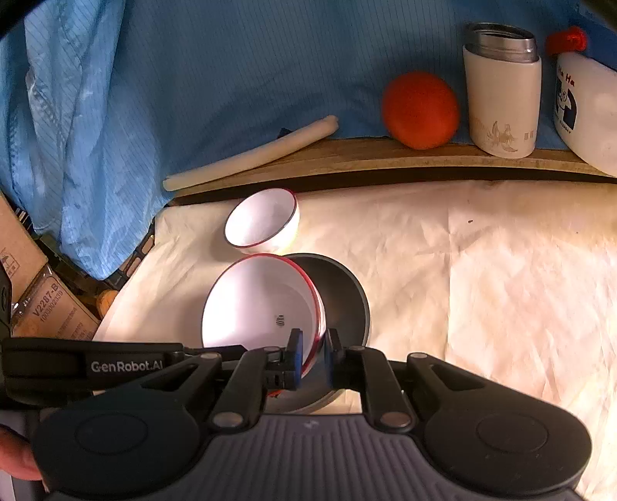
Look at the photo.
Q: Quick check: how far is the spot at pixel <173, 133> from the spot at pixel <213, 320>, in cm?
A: about 27.0 centimeters
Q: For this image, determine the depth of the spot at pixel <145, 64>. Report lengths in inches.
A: about 8.6 inches
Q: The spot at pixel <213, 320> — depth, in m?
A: about 0.175 meters
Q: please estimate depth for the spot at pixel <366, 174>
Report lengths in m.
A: about 0.298 meters
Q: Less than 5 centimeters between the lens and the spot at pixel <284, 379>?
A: no
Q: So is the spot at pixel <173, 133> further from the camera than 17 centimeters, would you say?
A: yes
